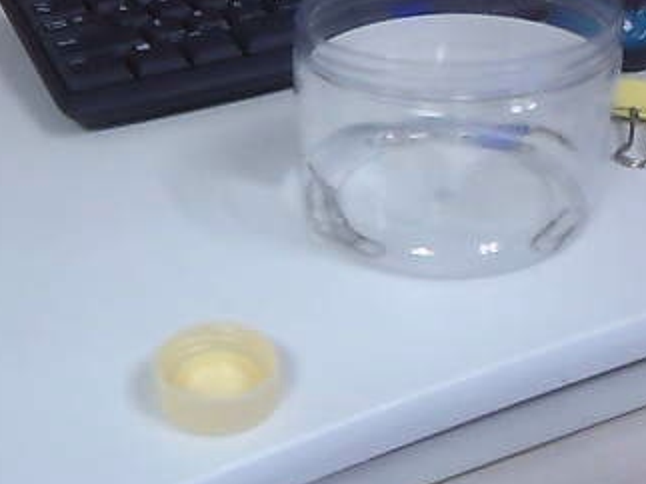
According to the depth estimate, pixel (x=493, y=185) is 11 inches from the camera.
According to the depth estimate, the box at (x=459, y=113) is 10 inches from the camera.
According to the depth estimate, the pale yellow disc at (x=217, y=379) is 9 inches from the camera.
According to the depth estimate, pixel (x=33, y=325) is 10 inches from the camera.
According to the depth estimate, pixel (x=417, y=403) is 9 inches from the camera.
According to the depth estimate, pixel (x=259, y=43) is 15 inches from the camera.
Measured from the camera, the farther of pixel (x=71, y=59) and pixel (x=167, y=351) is pixel (x=71, y=59).
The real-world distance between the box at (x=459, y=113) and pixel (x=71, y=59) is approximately 7 inches.
